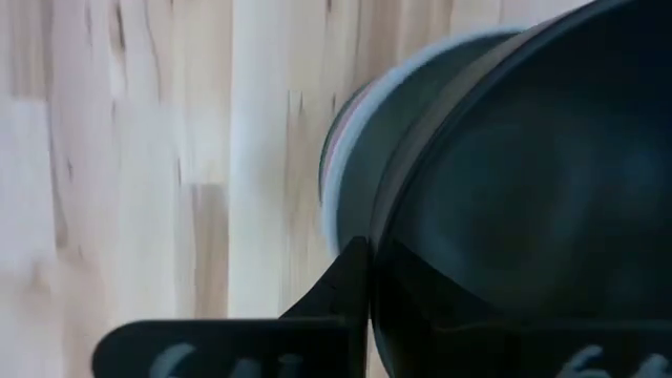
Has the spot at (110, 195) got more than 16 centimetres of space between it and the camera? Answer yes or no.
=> yes
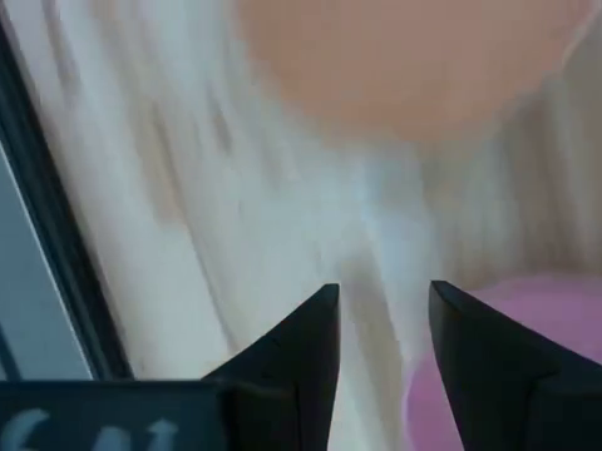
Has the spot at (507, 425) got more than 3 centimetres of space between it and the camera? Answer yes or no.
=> yes
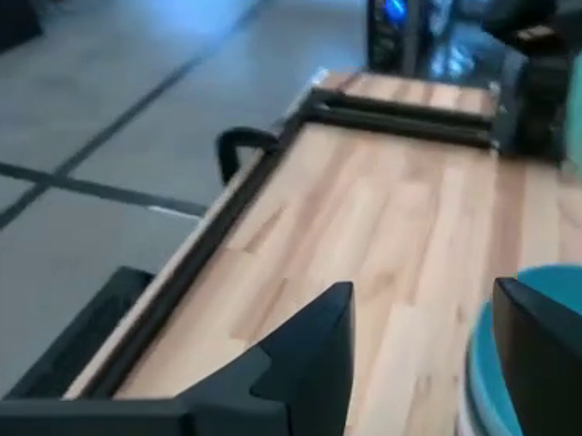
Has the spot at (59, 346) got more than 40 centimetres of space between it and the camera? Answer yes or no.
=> yes
